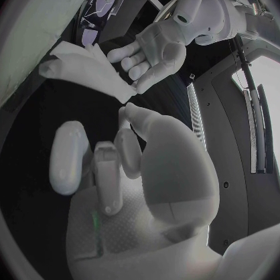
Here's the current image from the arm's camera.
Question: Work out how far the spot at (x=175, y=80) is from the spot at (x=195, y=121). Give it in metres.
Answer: about 0.91 m

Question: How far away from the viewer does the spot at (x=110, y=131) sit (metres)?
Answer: about 0.58 m

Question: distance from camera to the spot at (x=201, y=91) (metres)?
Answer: about 1.80 m

